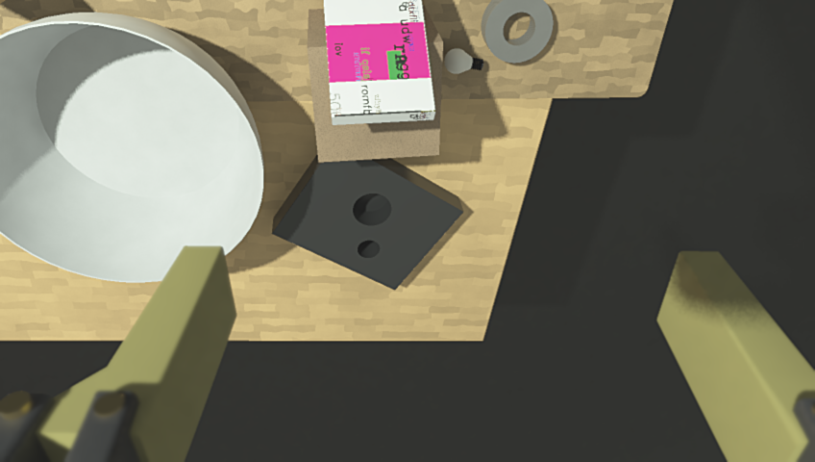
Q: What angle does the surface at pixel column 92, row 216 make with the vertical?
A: ~21 deg
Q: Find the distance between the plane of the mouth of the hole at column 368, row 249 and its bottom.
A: ~29 mm
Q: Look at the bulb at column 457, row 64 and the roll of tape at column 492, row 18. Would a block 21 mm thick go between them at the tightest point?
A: no
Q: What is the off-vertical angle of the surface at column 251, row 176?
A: ~17 deg
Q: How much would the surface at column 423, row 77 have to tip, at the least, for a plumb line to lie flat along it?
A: ~37 deg
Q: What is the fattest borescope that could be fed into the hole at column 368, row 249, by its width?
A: ~26 mm
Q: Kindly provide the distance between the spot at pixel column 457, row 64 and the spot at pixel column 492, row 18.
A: ~53 mm
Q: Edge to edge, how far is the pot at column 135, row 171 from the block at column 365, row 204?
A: ~57 mm
